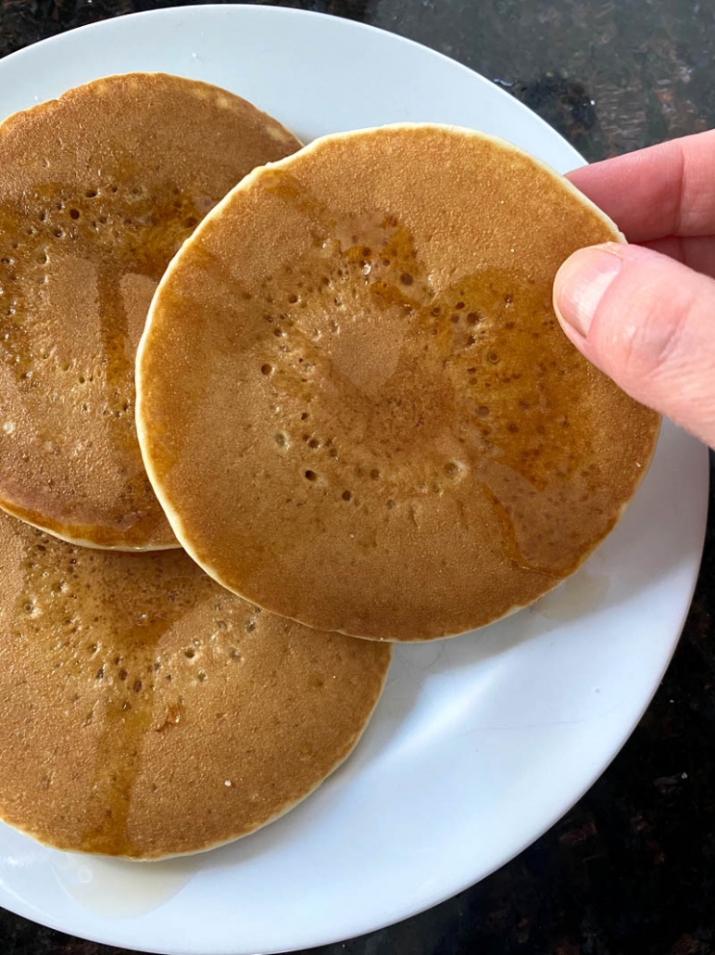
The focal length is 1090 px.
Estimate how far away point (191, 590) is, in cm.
23.6
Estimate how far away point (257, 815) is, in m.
0.23
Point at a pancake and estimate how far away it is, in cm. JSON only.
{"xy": [385, 388], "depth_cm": 22.3}
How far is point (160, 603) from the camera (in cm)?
23.5
